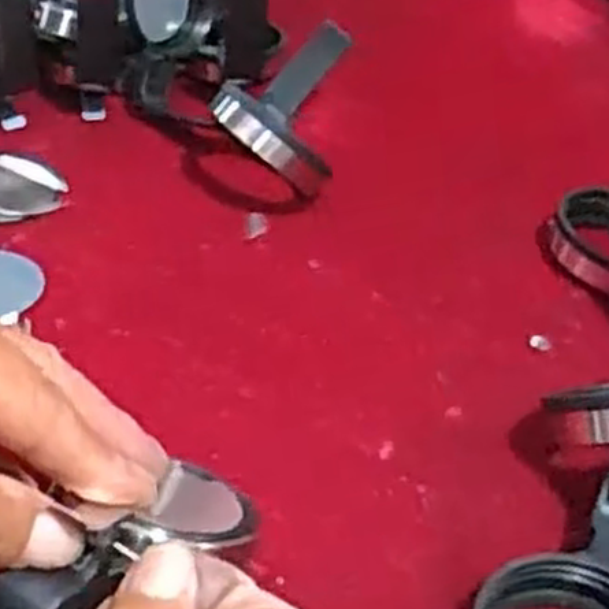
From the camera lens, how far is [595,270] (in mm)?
550

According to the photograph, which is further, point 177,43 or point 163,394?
point 177,43

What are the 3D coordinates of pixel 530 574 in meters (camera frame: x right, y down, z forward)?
(0.078, 0.093, 0.380)

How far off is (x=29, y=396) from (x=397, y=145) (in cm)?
39.5

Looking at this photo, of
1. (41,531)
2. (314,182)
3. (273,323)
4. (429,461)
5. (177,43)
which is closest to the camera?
(41,531)

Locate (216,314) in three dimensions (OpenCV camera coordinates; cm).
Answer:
(-4.1, 0.4, 49.7)

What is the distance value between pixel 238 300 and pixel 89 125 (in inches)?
7.00

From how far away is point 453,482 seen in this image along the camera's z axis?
0.431m

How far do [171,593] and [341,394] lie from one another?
0.593 feet

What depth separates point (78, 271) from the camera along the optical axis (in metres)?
0.513

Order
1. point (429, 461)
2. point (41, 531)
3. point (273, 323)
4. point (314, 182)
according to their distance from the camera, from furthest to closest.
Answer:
point (314, 182), point (273, 323), point (429, 461), point (41, 531)

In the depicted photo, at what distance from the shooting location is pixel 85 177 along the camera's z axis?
1.887 feet

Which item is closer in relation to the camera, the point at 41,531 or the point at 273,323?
the point at 41,531

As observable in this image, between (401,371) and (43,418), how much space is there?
0.214 metres

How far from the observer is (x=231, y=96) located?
1.767 feet

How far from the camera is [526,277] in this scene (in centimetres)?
55.3

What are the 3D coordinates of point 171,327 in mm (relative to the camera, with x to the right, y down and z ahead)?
(-61, 11, 487)

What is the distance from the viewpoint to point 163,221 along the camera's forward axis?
1.807 ft

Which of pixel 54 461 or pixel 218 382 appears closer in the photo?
pixel 54 461

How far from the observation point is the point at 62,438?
1.021ft

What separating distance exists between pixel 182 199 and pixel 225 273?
0.211ft

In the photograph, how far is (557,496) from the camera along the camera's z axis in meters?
0.429
